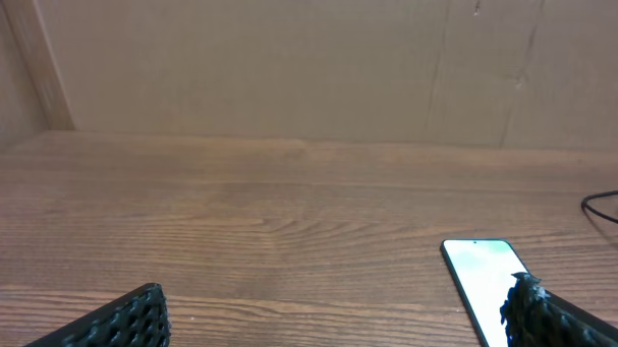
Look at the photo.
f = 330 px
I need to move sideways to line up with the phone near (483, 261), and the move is 16.1 centimetres to the right.
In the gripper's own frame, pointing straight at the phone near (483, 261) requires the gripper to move down.
